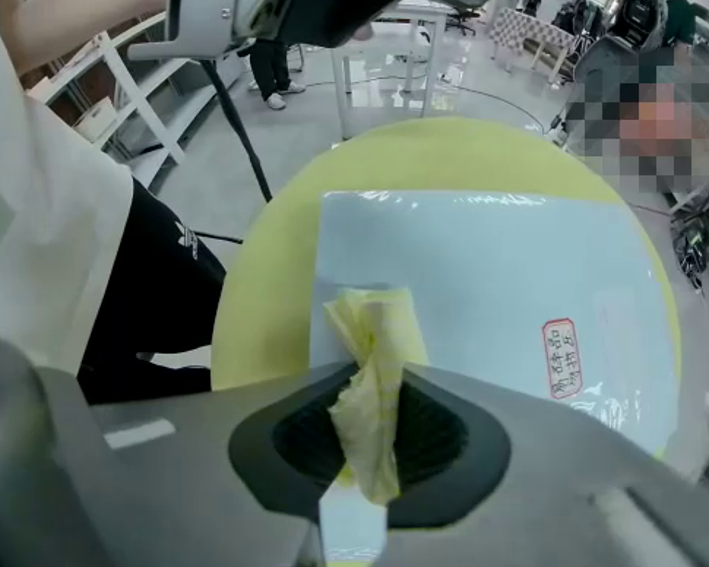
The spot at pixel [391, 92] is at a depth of 1.42 m.
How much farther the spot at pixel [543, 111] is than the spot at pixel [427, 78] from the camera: 0.45 m.
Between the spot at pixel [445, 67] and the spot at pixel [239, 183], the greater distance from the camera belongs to the spot at pixel [445, 67].
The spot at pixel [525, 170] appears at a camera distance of 0.22 m.
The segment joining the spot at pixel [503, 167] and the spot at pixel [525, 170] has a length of 0.04 m.
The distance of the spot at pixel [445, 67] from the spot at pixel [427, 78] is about 1.53 m.
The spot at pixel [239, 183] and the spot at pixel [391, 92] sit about 1.42 m from each other.
